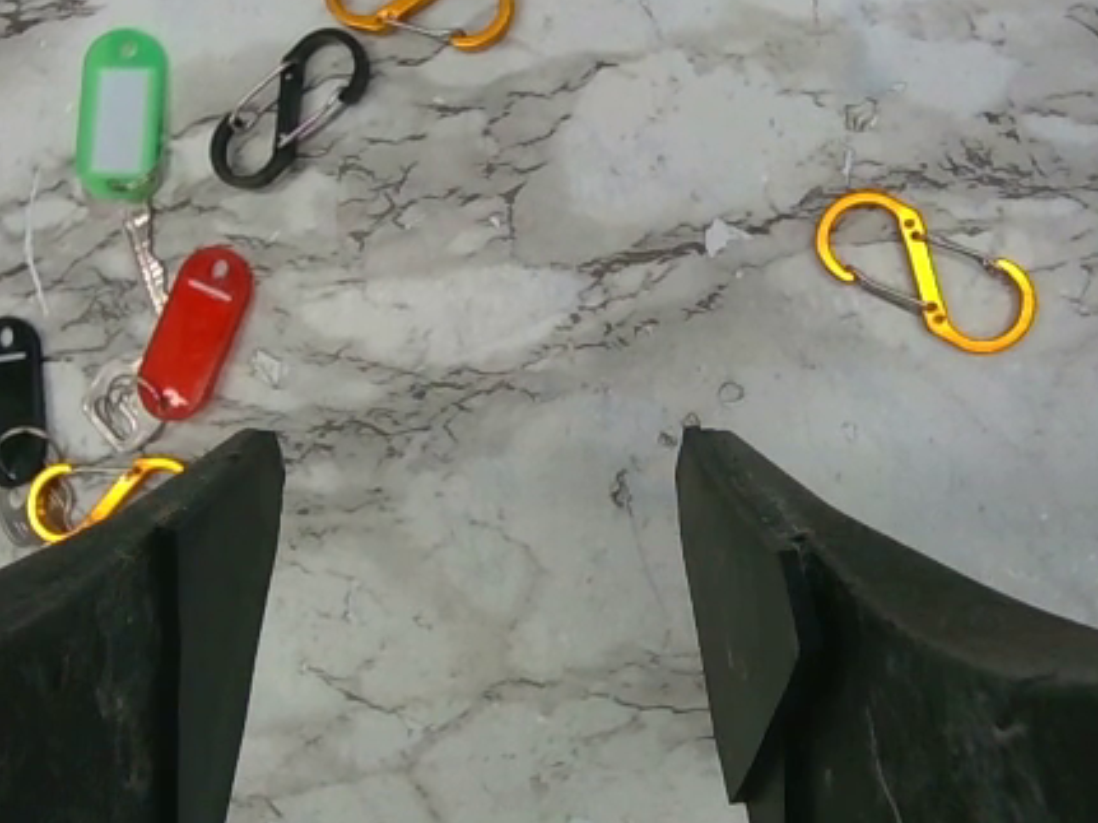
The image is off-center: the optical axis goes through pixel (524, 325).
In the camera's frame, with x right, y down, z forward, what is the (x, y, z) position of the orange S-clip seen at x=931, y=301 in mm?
[92, -5, 227]
